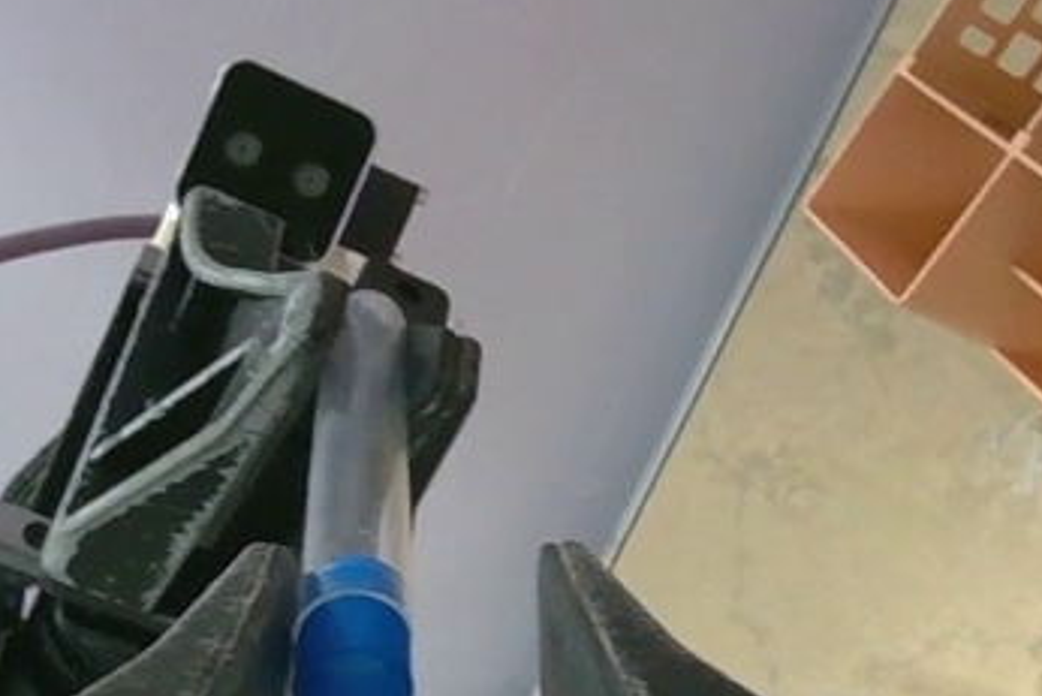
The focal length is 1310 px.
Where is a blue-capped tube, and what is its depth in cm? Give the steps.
Location: (347, 658)
Opposite edges: (305, 510), (411, 510)
Size in pixels = 411 − 305 = 106 px
Real size ≈ 1.2 cm
Depth = focal length × real size ÷ size in pixels = 1310 × 1.2 ÷ 106 = 14.8 cm
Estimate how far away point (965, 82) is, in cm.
49.5
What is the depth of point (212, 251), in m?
0.267
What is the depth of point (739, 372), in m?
0.672
